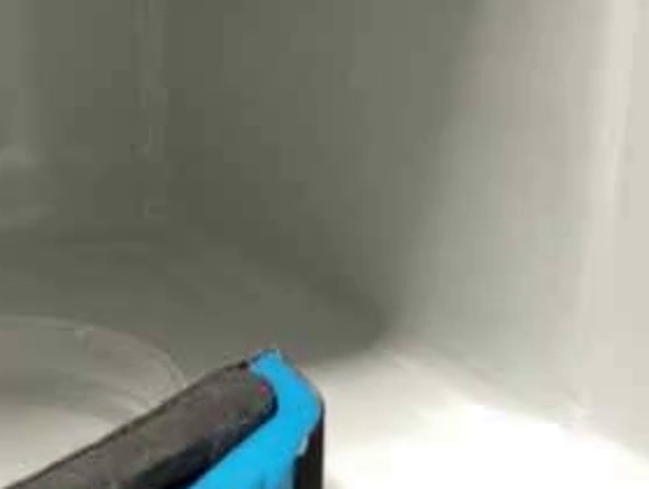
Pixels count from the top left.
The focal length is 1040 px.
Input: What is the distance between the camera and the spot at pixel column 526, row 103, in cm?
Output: About 21.1 cm.
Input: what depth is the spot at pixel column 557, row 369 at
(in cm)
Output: Depth: 21.5 cm.
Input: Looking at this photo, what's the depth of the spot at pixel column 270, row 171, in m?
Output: It's about 0.328 m away.
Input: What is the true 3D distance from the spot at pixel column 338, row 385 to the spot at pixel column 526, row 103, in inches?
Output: They're about 3.1 in apart.
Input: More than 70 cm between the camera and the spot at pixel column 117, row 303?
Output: no
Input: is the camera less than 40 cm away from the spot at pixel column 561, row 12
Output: yes
